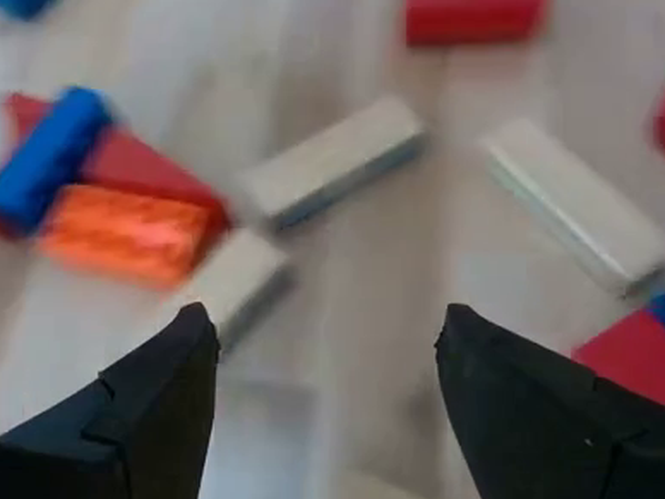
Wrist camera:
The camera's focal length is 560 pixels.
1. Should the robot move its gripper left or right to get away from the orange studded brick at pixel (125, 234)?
Right.
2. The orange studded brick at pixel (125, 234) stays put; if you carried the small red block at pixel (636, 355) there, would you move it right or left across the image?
Left.
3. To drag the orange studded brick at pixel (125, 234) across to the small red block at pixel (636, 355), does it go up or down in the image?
Down.
